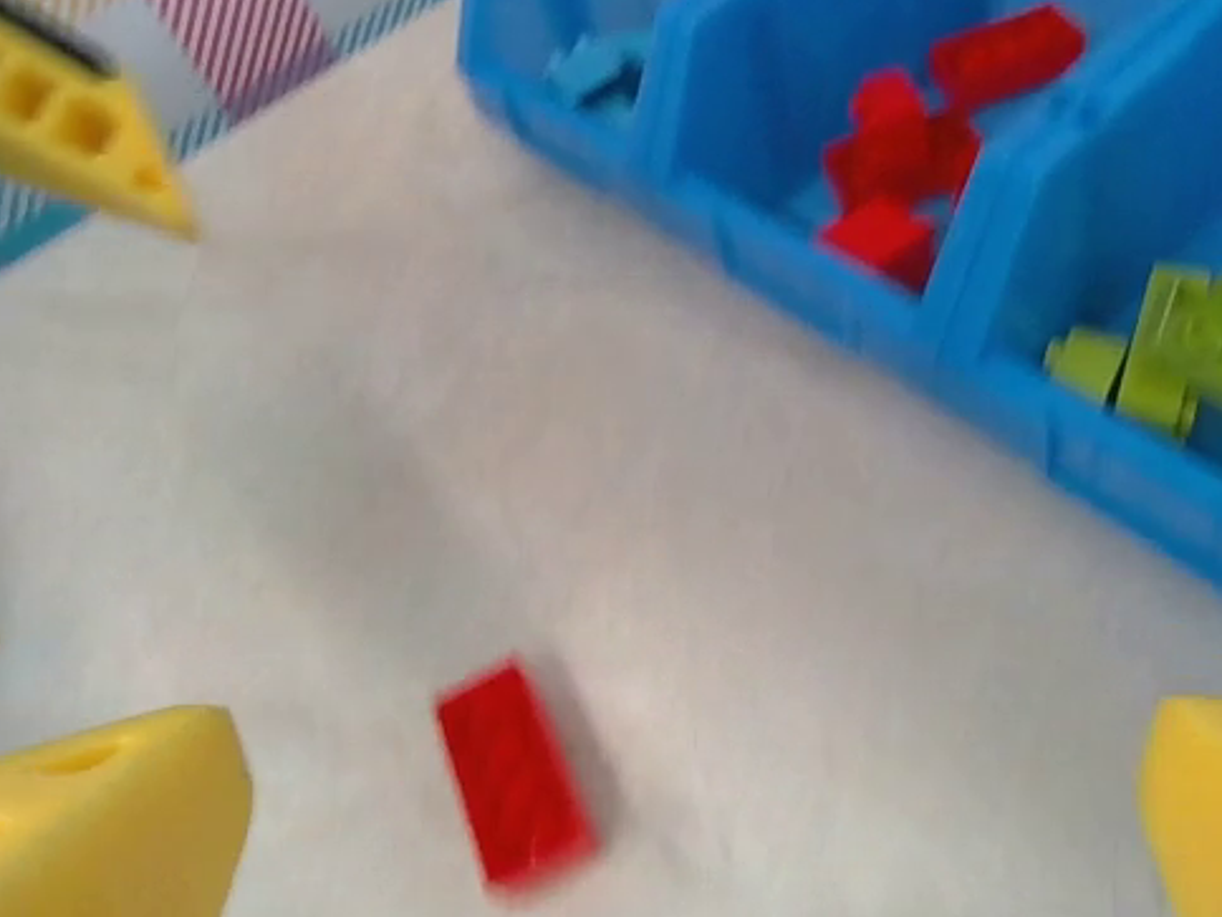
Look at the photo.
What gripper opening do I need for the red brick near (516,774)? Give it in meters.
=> I'd say 0.035 meters.
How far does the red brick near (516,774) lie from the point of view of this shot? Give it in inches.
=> Approximately 12.0 inches.
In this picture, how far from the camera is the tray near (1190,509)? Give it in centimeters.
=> The camera is 27.9 centimeters from the tray near (1190,509).
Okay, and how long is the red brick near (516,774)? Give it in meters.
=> It's 0.066 meters long.
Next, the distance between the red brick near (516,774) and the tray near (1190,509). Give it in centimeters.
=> They're about 21.4 centimeters apart.
